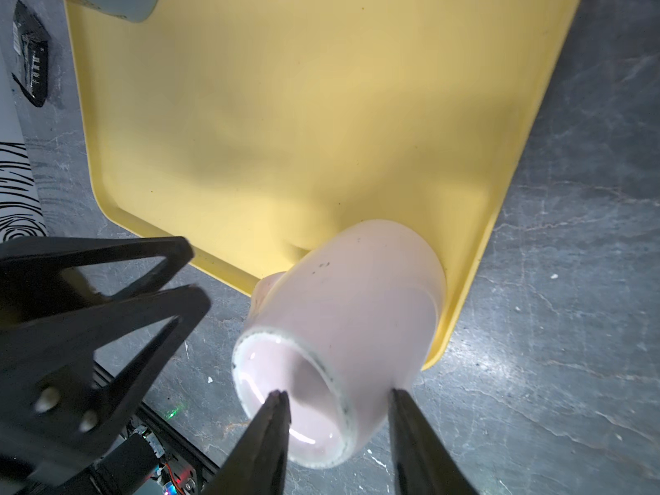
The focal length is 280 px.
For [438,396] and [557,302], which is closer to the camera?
[557,302]

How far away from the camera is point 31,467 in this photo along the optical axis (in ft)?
0.357

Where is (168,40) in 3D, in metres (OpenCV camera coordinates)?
(-0.125, -0.151, 0.218)

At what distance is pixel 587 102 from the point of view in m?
0.115

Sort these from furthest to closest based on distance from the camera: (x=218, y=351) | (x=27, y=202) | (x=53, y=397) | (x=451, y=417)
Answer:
(x=27, y=202)
(x=218, y=351)
(x=451, y=417)
(x=53, y=397)

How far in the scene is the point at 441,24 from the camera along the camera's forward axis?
0.427ft

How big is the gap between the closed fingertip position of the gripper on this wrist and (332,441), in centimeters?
1.0

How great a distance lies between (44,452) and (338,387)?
0.389 feet

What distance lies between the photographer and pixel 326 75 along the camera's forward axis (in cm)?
16.4

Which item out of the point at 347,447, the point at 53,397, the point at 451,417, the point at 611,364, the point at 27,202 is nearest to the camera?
the point at 347,447

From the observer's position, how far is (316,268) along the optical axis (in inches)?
4.45

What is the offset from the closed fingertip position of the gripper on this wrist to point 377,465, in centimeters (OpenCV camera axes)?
(3.8, 12.1, 13.7)

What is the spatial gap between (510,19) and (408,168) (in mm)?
72

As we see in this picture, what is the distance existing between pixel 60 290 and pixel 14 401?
6.5 centimetres

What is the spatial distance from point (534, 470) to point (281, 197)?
234 millimetres

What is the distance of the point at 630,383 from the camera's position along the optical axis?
0.437 feet

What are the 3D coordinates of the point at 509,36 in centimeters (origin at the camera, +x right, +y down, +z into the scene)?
(7.9, -8.7, 11.9)

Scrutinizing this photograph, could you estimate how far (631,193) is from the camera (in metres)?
0.116

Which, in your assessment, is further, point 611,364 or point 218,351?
point 218,351

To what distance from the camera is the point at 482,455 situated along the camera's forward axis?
7.17 inches

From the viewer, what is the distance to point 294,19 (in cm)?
16.5

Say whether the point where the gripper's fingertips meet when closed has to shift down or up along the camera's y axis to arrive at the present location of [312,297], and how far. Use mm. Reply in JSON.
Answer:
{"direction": "up", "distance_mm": 33}

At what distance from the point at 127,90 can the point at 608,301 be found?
37.9 centimetres

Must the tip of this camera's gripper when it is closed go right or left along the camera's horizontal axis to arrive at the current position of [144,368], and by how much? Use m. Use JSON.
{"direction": "left", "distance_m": 0.086}

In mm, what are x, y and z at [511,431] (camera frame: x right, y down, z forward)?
(113, 107, 169)

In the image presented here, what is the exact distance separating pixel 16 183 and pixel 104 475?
1.436 feet
